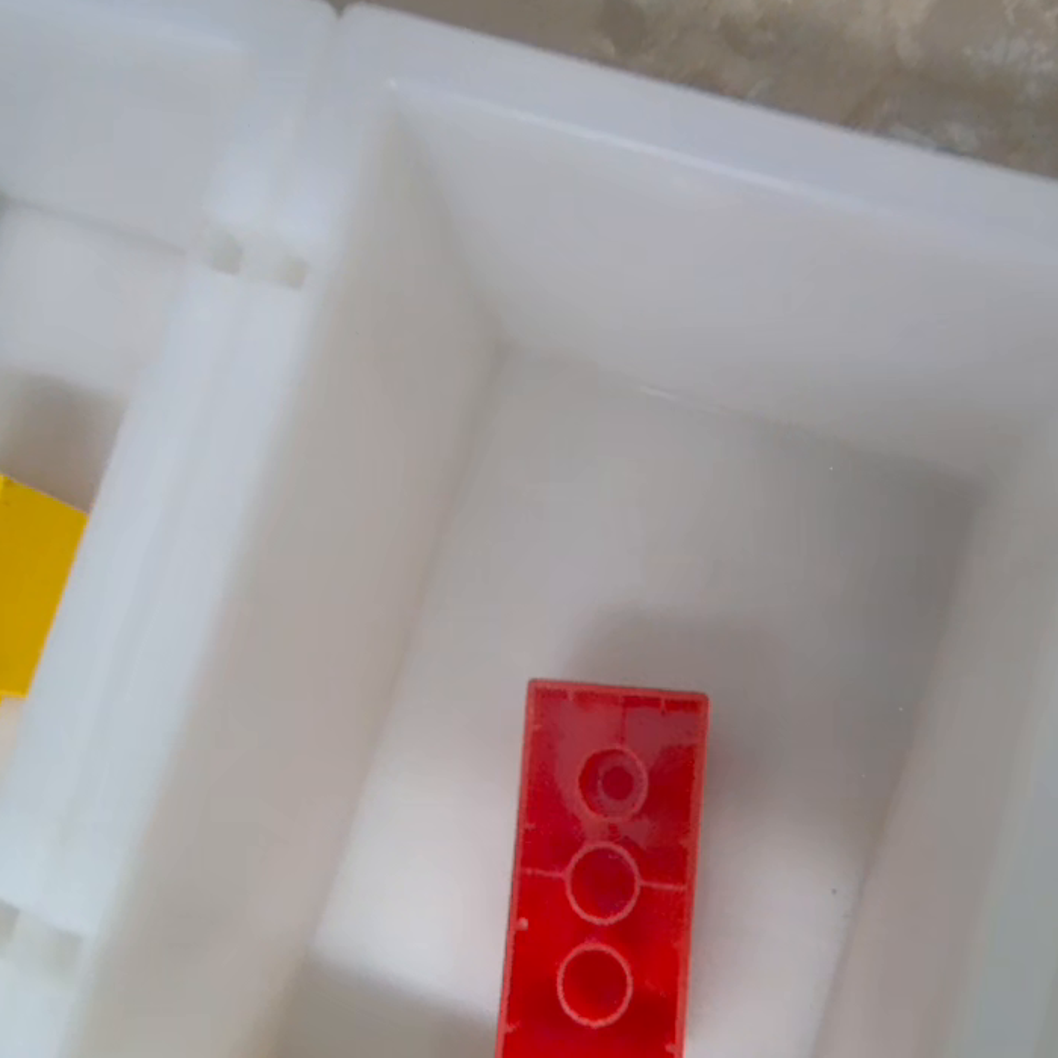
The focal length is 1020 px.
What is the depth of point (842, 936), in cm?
19.1
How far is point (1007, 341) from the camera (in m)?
0.147
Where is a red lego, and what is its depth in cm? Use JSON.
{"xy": [592, 1007], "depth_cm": 17.4}
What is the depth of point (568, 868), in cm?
17.5
